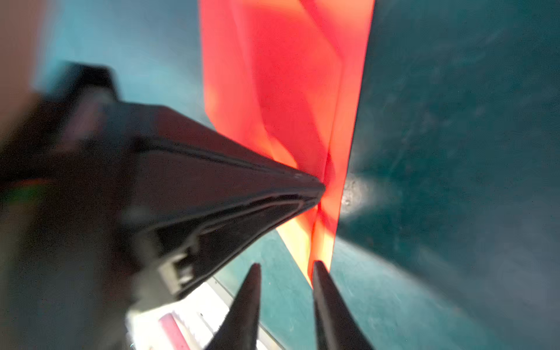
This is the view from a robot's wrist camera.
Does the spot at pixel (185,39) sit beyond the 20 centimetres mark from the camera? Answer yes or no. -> No
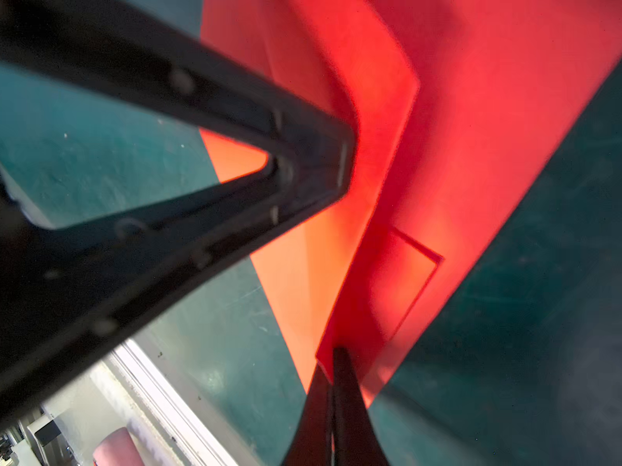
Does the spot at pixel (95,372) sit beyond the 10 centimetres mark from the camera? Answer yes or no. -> Yes
